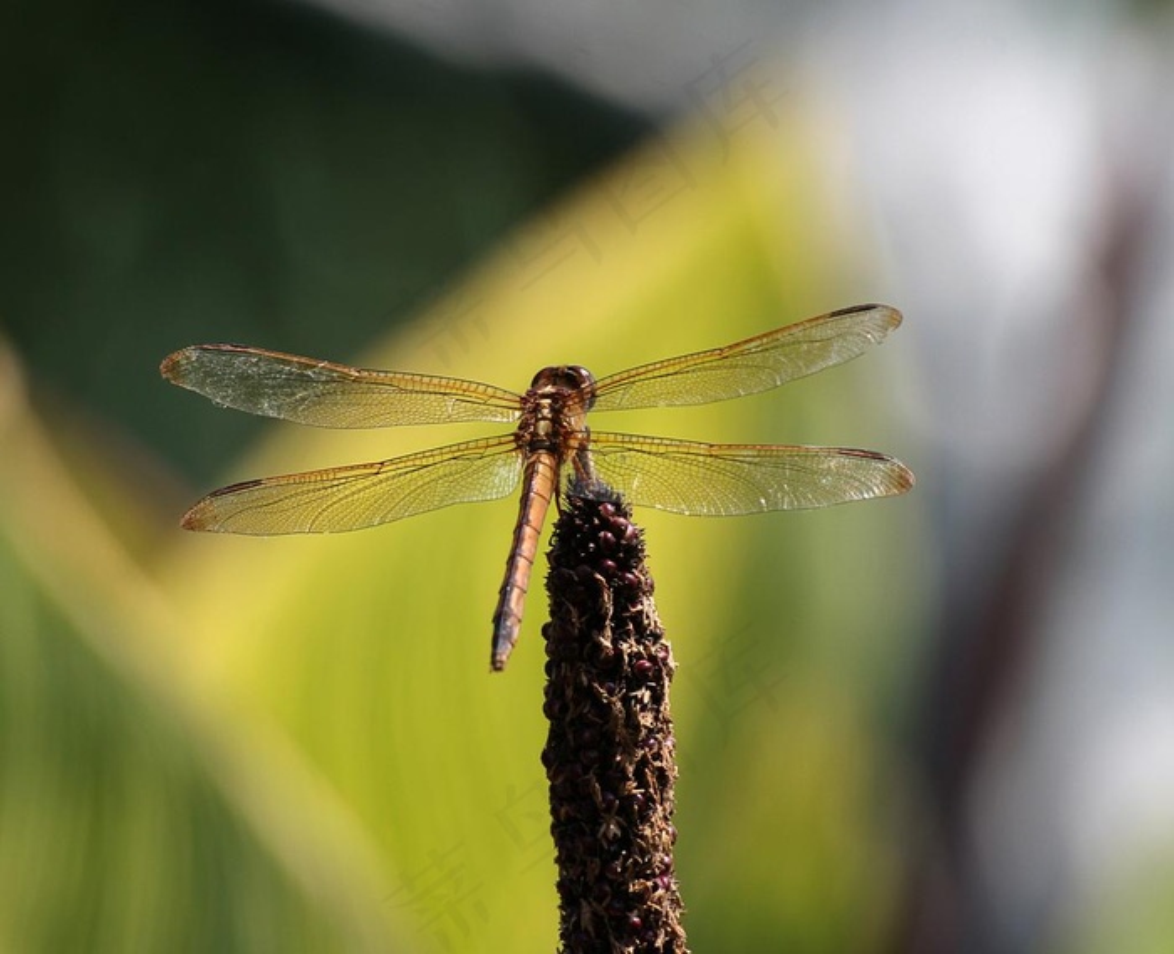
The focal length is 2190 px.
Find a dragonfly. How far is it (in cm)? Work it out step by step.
Pixel: (535, 440)
Endpoints: (187, 513), (904, 466)
Span in pixels = √((904 − 187)² + (513 − 466)²) = 719 px
True span ≈ 7.0 cm
Distance from the camera = focal length × true span ÷ span in pixels = 2190 × 7.0 ÷ 719 = 21.3 cm
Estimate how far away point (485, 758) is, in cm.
23.9
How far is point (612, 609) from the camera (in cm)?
16.3
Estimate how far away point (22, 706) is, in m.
0.193
